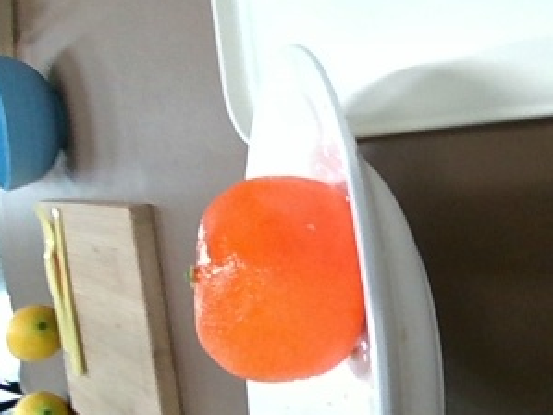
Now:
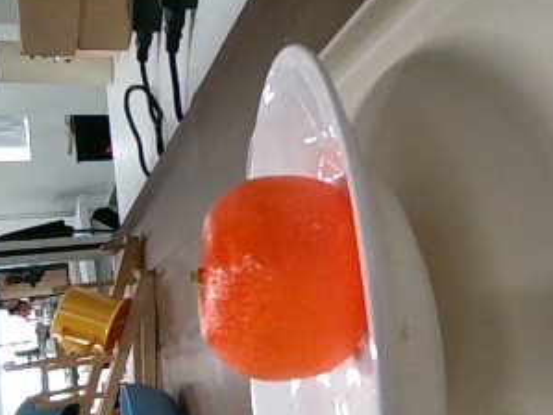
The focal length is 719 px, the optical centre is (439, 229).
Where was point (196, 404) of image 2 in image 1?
[76, 65]
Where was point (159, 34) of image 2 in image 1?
out of view
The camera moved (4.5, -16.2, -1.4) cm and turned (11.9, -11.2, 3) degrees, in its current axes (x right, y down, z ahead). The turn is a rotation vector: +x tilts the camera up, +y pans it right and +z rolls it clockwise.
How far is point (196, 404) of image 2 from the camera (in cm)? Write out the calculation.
In image 1: (76, 65)
Lens distortion: small
Corrected for the turn = (76, 65) rotated by (-11.9, 11.2, -3) degrees = (241, 238)
Shift in y = 238 - 404 = -166 px
Pixels from centre = 238 - 229 = 9 px
Depth = (focal length · move down - pixels from centre · move ahead) / shift = (719 · (-16.2) - 9 · (-1.4)) / (-166) = (-11647.8 - (-12.6)) / (-166) = -11635.2 / (-166) = 70.1 cm
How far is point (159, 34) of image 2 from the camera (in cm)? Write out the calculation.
In image 1: out of view, so can't triangulate
Estimated depth ≈ 72.5 cm
